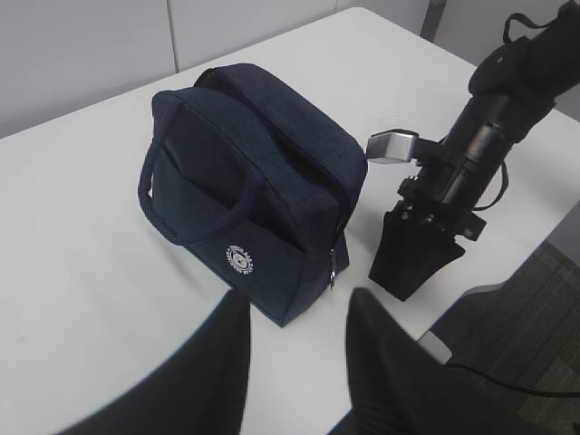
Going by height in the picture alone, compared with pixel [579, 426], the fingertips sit higher.
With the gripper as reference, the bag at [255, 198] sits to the left.
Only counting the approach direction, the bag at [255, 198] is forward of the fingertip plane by 9.5 in.
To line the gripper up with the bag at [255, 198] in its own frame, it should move 1.3 in left and 2.2 in down.
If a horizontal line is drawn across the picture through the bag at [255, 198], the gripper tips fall below it.
